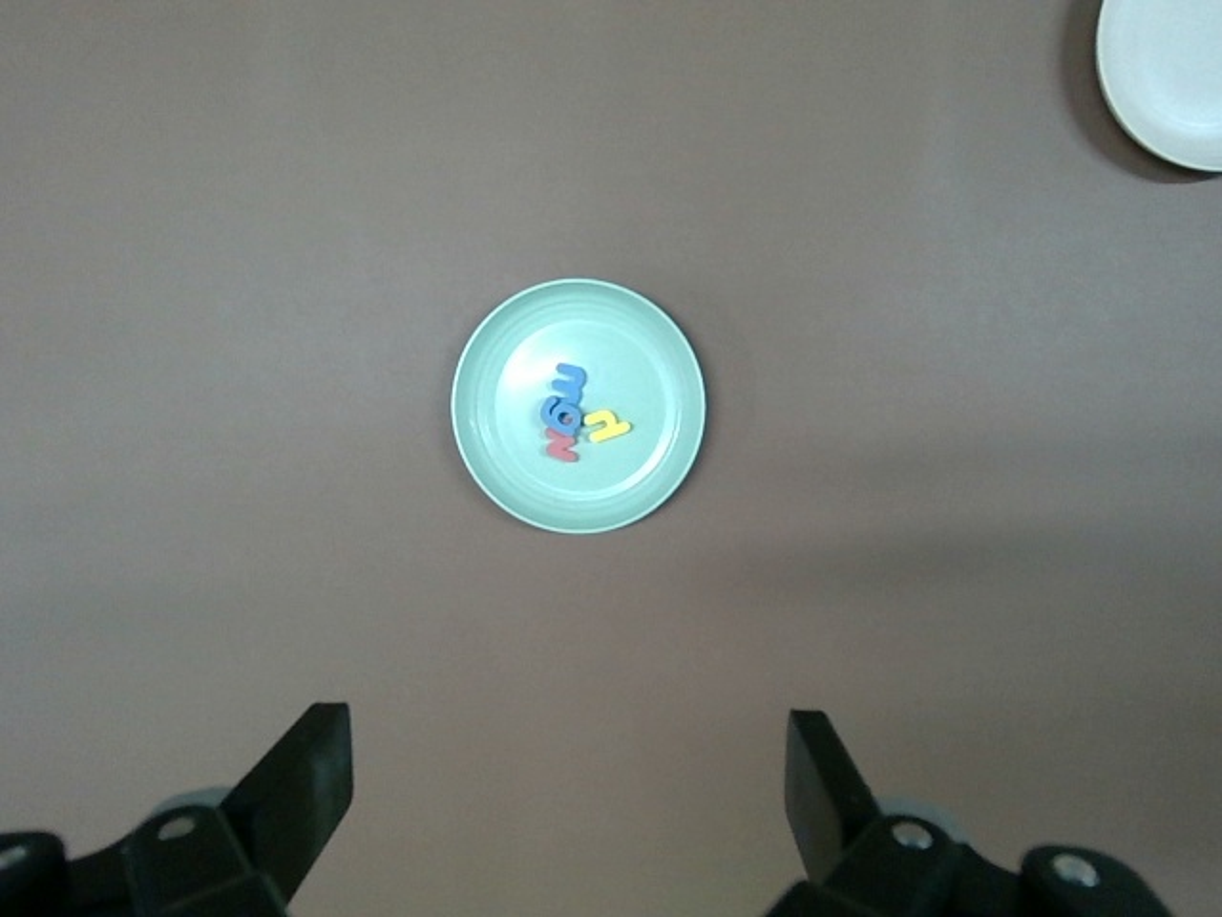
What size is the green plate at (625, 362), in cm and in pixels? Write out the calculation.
Real span ~ 19.8 cm
Opposite edges: (577, 279), (577, 532)
Apparent span = 532 - 279 = 253 px
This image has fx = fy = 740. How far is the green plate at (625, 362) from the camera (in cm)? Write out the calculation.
Depth = focal length * real span / apparent span = 740 * 19.8 / 253 = 57.9 cm
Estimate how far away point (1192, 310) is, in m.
0.58
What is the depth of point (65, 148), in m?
0.59
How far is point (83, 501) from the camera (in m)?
0.62
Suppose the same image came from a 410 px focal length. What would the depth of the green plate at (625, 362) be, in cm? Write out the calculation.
Depth = focal length * real span / apparent span = 410 * 19.8 / 253 = 32.1 cm
